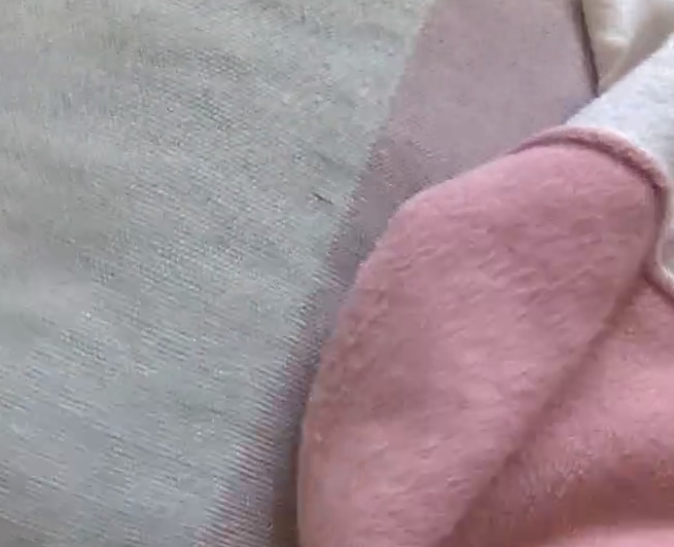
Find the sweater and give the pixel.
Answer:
(562, 409)

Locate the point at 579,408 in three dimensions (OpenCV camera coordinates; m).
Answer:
(0.064, 0.034, 0.194)

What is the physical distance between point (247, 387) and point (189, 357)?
15mm

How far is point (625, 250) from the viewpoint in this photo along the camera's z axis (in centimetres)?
18.2

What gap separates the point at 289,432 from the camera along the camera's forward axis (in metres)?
0.18

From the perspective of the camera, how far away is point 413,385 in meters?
0.16

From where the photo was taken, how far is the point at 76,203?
165 mm

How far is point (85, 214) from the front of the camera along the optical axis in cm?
16.6

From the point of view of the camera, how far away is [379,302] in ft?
0.54

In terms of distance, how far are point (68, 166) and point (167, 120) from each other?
2.5 centimetres

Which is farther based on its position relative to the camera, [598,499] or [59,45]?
[598,499]

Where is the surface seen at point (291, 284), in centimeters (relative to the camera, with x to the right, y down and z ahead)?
(-1.1, 0.2, 18.1)

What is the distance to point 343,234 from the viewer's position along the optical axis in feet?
0.61

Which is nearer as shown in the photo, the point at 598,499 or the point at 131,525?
the point at 131,525

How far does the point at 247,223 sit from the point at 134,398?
0.05m

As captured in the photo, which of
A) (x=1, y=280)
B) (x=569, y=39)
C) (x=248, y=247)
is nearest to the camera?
(x=1, y=280)

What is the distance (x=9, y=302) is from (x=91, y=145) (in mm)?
40

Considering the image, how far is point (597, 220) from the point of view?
0.578 feet
